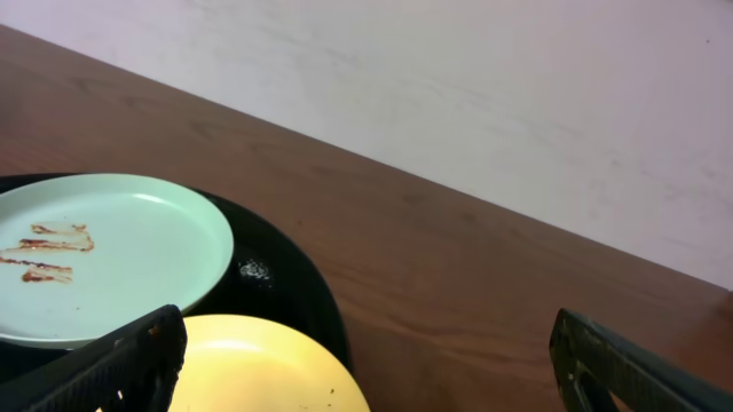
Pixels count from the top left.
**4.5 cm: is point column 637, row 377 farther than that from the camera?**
yes

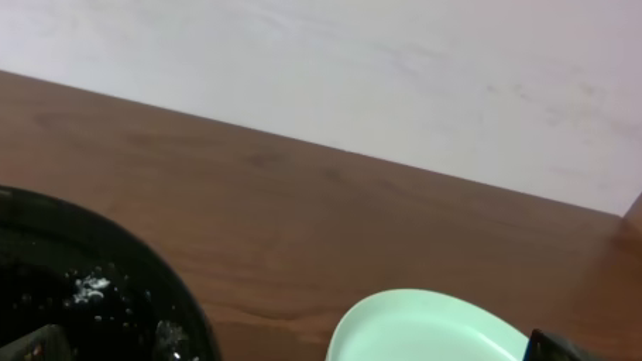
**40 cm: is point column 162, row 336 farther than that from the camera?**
no

